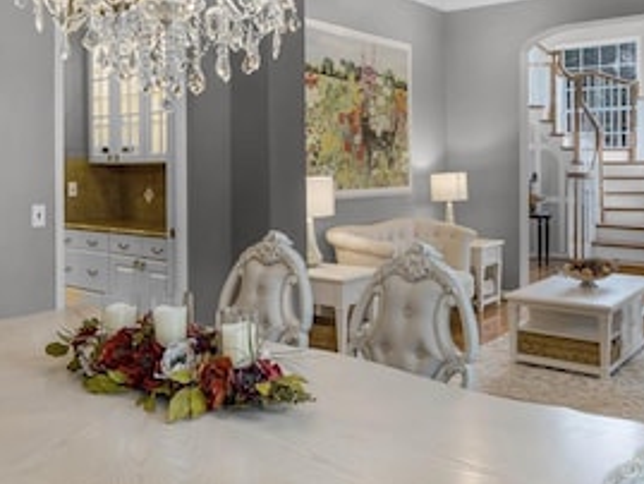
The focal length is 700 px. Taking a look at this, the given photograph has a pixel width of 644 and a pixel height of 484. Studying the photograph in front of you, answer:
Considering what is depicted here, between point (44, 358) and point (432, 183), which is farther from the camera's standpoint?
point (432, 183)

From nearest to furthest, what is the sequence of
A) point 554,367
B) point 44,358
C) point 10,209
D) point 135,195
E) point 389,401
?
point 389,401, point 44,358, point 10,209, point 554,367, point 135,195

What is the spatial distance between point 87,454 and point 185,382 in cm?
29

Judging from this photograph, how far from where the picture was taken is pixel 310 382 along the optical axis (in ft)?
6.28

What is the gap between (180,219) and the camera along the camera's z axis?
420cm

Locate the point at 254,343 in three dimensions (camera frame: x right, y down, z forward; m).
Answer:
(-0.16, 0.24, 1.75)

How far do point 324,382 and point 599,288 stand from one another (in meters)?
3.34

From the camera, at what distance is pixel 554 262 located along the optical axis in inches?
365

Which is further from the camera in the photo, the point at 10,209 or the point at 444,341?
the point at 10,209

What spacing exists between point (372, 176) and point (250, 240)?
2.57 meters

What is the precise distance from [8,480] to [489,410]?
40.1 inches

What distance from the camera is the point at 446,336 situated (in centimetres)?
219

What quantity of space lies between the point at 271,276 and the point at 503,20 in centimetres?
493

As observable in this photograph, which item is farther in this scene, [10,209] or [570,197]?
[570,197]

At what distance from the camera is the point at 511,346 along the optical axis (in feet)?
15.2

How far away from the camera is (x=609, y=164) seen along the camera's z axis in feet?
31.0

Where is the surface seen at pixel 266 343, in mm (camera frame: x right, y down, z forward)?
(-179, 324, 2377)

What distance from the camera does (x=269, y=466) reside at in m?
1.40

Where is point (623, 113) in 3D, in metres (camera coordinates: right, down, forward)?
(4.30, -1.84, 9.82)

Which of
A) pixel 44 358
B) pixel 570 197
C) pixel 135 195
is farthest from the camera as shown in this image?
pixel 570 197

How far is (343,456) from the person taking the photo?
145cm

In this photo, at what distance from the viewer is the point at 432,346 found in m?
2.20

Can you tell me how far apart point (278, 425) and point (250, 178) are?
2468 mm
